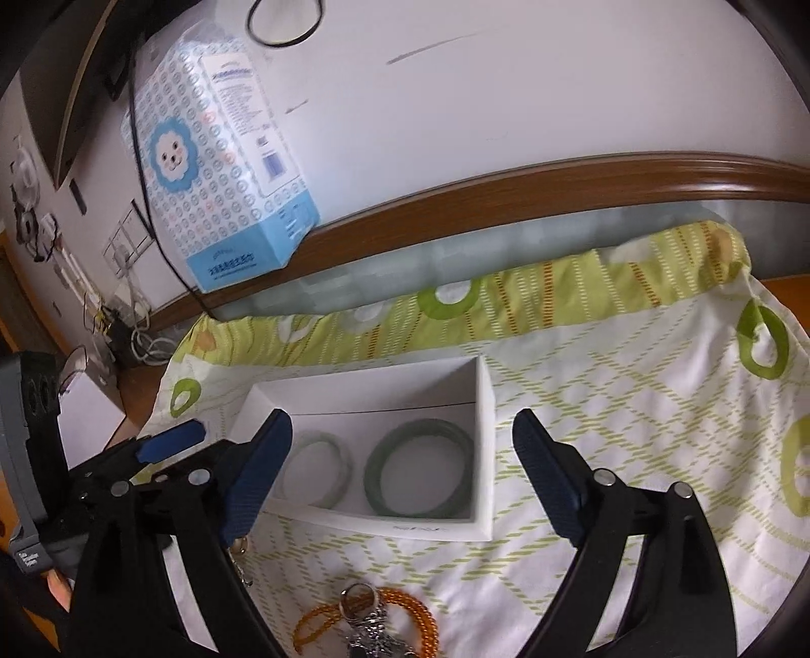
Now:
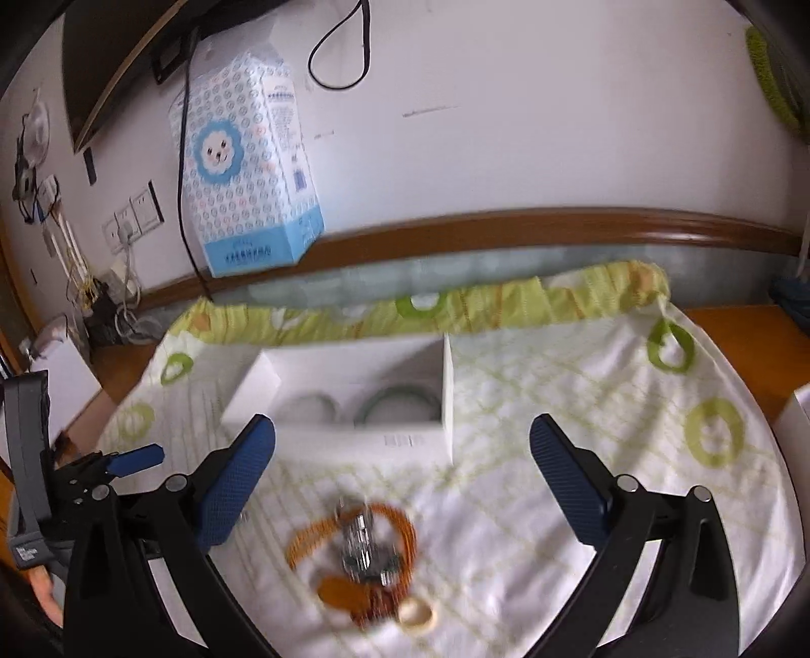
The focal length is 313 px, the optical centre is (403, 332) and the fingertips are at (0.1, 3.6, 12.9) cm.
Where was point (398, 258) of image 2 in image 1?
[412, 243]
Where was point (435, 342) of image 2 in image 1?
[465, 364]
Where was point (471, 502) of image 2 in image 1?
[513, 593]
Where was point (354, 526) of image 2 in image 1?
[362, 615]
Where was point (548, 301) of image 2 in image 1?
[610, 282]
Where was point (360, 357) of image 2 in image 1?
[373, 383]
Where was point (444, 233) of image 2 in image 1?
[465, 203]
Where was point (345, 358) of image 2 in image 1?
[355, 384]
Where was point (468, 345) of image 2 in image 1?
[512, 352]
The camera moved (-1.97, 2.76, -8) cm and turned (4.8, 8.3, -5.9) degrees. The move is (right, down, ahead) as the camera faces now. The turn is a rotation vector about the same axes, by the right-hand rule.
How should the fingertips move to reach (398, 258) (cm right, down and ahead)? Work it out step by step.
Same point in image 1: (412, 243)
Lens distortion: small
Without the rotation = (412, 243) rotated by (-4.8, -8.3, 5.9) degrees = (374, 269)
Disparity in x = 374 - 398 = -24 px
Pixels from centre = 374 - 403 = -29 px
Depth = (focal length × move right - pixels from centre × move ahead) / disparity = (313 × (-1.97) - (-29) × (-8)) / (-24) = (-616.61 - 232) / (-24) = -848.61 / (-24) = 35.4 cm
Right of the camera = (x - centre x) × depth / focal length = (398 - 403) × 35.4 / 313 = -0.6 cm
Down from the camera = (y - centre y) × depth / focal length = (258 - 332) × 35.4 / 313 = -8.4 cm
From the fingertips = (right, down, depth) - fingertips = (-0.6, -8.4, 35.4) - (0.1, 3.6, 12.9) = (-0.7, -12.0, 22.5) cm
Between the fingers? no
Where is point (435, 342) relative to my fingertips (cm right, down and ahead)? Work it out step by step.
Same point in image 1: (465, 364)
Lens distortion: small
Without the rotation = (465, 364) rotated by (-4.8, -8.3, 5.9) degrees = (414, 394)
Disparity in y = 394 - 342 = 52 px
Pixels from centre = 394 - 332 = 62 px
Depth = (focal length × move down - pixels from centre × move ahead) / disparity = (313 × 2.76 - 62 × (-8)) / 52 = (863.88 - (-496)) / 52 = 1359.88 / 52 = 26.2 cm
Right of the camera = (x - centre x) × depth / focal length = (435 - 403) × 26.2 / 313 = 2.7 cm
Down from the camera = (y - centre y) × depth / focal length = (342 - 332) × 26.2 / 313 = 0.8 cm
From the fingertips = (right, down, depth) - fingertips = (2.7, 0.8, 26.2) - (0.1, 3.6, 12.9) = (2.6, -2.8, 13.3) cm
Between the fingers? no
